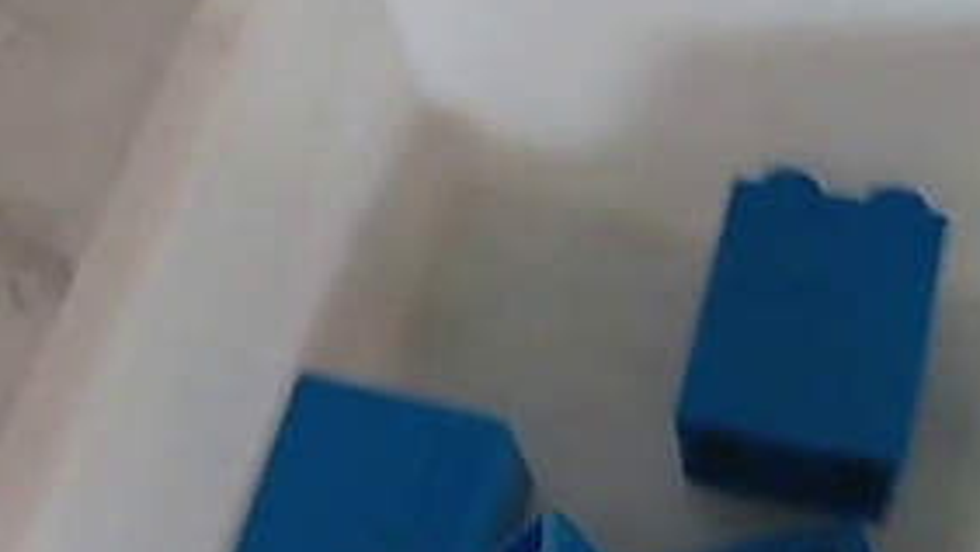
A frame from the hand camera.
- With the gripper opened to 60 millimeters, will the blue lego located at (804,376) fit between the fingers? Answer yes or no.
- yes
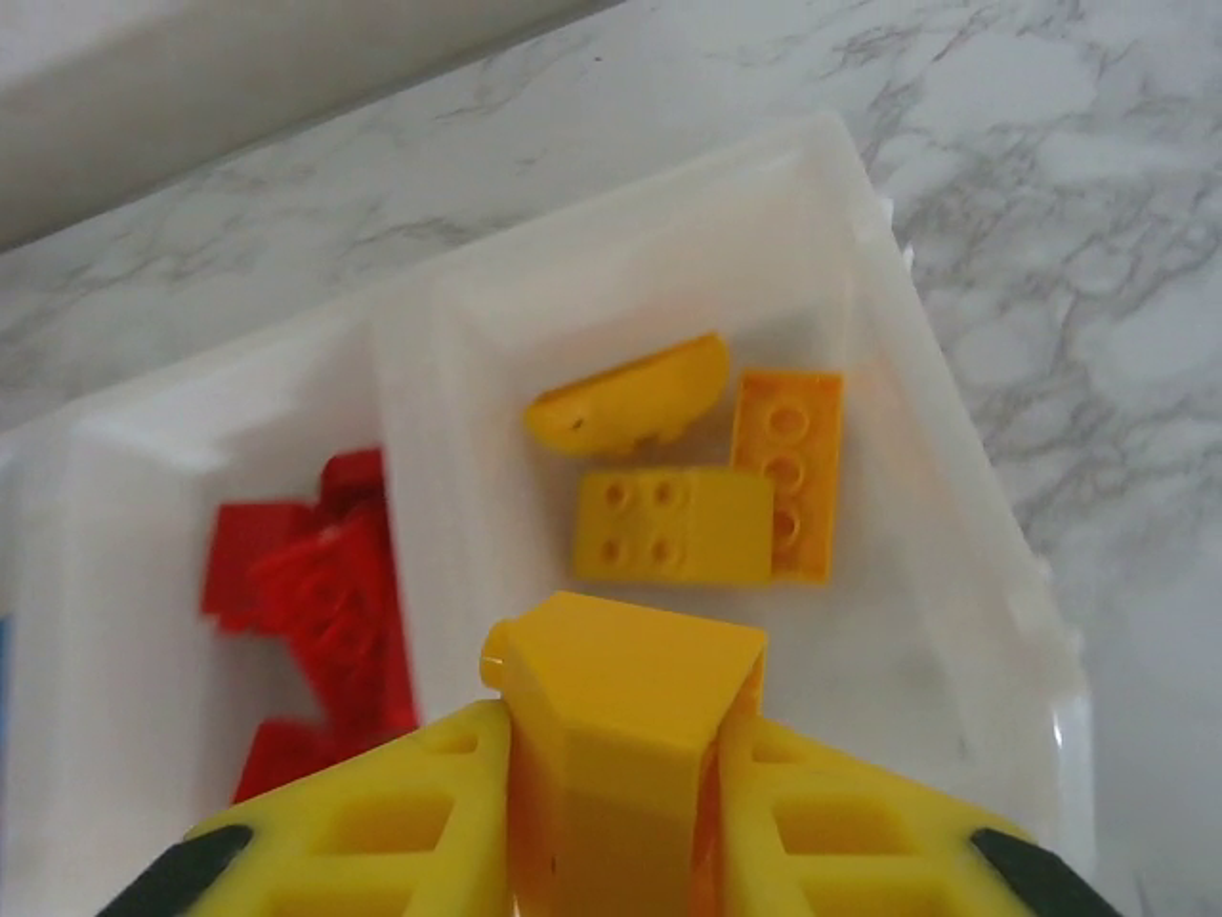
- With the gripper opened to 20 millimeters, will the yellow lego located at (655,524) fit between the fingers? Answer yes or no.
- no
